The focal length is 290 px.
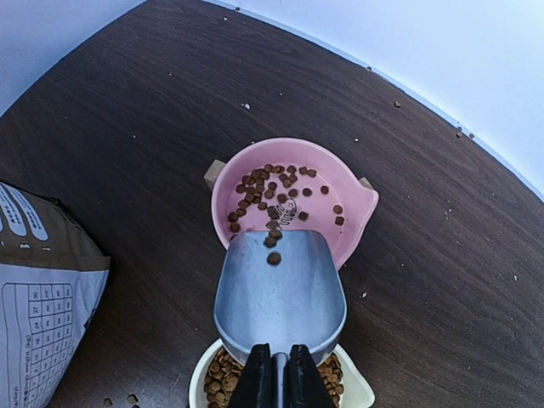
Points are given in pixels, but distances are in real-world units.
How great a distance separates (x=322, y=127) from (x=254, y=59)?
0.489 feet

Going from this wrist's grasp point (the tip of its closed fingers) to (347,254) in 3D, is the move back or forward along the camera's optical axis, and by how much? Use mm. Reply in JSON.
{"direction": "forward", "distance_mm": 127}

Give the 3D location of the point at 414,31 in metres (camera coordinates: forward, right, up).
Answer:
(0.323, 0.193, 0.237)

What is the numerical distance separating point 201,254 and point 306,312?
6.91 inches

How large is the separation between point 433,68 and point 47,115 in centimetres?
57.3

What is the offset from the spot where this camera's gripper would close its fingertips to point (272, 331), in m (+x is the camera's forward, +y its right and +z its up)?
(0.011, -0.003, 0.005)

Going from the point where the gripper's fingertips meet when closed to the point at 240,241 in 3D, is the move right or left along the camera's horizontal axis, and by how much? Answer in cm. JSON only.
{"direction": "left", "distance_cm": 2.0}

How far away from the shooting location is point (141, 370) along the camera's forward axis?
0.215 metres

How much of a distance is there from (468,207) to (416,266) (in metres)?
0.119

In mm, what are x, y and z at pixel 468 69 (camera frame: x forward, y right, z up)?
(311, 269, 185)

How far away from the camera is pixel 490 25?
0.246 meters

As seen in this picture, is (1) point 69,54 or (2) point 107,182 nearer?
(2) point 107,182

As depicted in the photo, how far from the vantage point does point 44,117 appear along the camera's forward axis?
1.040ft

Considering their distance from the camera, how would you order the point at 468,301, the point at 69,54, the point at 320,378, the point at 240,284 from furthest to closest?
1. the point at 69,54
2. the point at 468,301
3. the point at 240,284
4. the point at 320,378

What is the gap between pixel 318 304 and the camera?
115 mm

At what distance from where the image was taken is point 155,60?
0.368m

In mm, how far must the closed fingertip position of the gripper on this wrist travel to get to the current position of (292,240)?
65

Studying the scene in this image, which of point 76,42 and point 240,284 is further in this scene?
point 76,42

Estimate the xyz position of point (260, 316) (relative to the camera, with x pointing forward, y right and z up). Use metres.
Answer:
(0.109, -0.006, -0.046)

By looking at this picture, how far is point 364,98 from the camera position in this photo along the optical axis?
36.5 centimetres

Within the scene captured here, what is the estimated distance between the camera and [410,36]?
1.091ft

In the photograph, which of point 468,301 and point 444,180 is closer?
point 468,301

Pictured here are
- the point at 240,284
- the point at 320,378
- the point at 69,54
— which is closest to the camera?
the point at 320,378

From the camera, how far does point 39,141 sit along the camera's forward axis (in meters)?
0.301

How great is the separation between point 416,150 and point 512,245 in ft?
0.632

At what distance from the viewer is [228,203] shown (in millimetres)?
248

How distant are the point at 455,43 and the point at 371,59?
0.453ft
